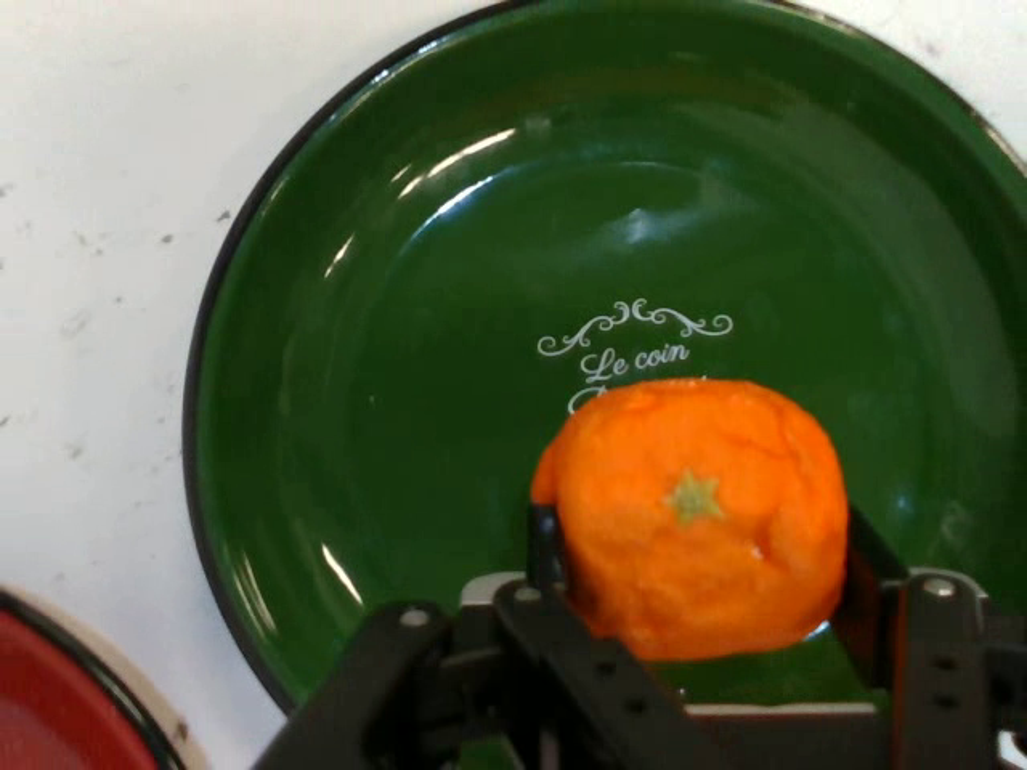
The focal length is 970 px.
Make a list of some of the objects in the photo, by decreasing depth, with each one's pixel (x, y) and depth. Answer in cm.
- green plate: [519, 214], 27.6 cm
- red plate: [61, 706], 23.4 cm

